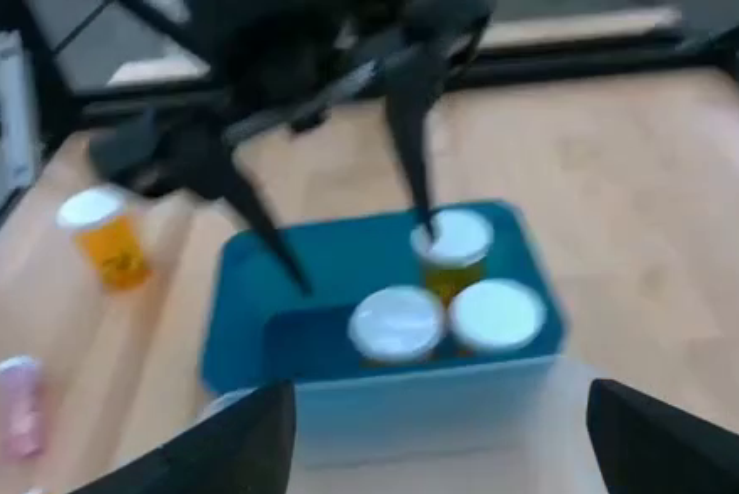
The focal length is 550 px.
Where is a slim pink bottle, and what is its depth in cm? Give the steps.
Location: (17, 373)
Edges: (16, 358), (22, 457)
Size in the image = sqrt((22 - 16)**2 + (457 - 358)**2) = 99 px
Physical size ~ 6.3 cm
Depth = focal length * physical size / size in the image = 550 * 6.3 / 99 = 35.0 cm
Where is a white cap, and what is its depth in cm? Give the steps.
Location: (398, 319)
Edges: (349, 325), (443, 325)
Size in the image = 443 - 349 = 94 px
Physical size ~ 4.8 cm
Depth = focal length * physical size / size in the image = 550 * 4.8 / 94 = 28.1 cm
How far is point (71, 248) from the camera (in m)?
0.460
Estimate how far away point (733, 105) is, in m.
0.531
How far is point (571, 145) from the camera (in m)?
0.504
